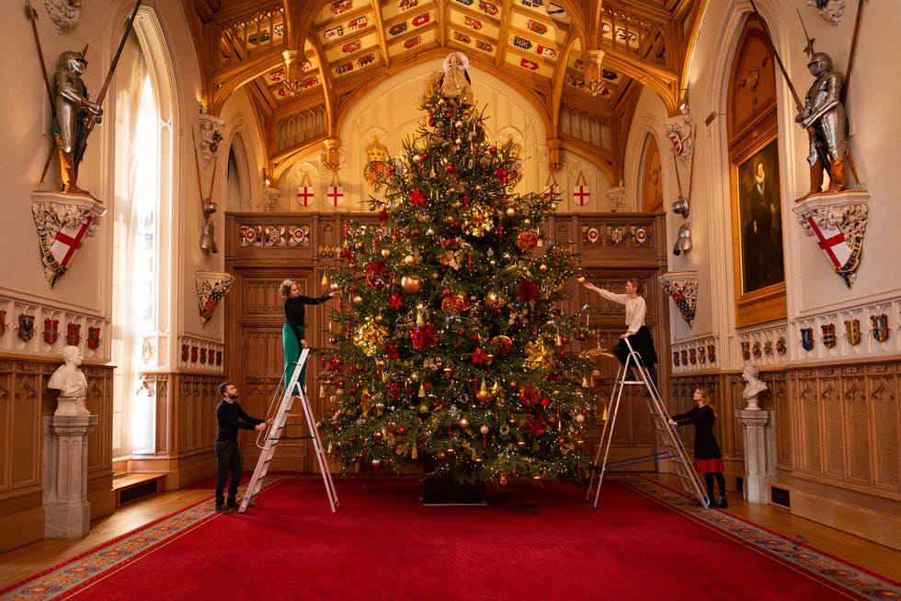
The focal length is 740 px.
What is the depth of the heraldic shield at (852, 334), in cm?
684.0
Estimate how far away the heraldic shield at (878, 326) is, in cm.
642.2
